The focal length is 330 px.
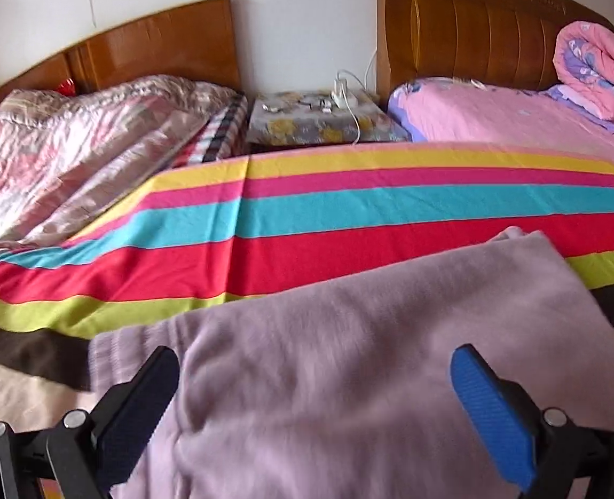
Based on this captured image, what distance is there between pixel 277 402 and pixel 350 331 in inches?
2.06

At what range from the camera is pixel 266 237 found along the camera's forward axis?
0.992 feet

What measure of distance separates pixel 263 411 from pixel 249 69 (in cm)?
148.9

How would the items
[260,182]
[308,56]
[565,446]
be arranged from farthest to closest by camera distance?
[308,56]
[260,182]
[565,446]

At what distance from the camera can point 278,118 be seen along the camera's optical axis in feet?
3.686

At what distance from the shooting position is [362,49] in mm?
1271

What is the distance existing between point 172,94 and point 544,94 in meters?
1.630

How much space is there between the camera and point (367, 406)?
12.9cm

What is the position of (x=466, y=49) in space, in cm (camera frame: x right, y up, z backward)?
(67.8, 86.9, -111.3)

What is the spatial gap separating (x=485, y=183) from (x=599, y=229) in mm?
164

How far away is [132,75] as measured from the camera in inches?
47.07

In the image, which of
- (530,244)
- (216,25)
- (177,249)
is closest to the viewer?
(530,244)

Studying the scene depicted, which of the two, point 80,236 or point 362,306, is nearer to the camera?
point 362,306

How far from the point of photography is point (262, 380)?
142 millimetres

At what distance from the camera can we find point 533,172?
0.371 metres

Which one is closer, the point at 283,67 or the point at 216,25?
the point at 216,25

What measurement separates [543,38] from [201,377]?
1.846 metres

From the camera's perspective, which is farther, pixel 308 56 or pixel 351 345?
pixel 308 56

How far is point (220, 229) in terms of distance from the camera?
0.316 meters

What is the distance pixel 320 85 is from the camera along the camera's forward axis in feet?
4.523

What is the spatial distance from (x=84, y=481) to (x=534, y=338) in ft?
0.668

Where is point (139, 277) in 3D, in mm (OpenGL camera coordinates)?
(-152, -25, -272)

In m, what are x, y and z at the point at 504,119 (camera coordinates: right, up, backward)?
(0.604, 0.404, -0.827)
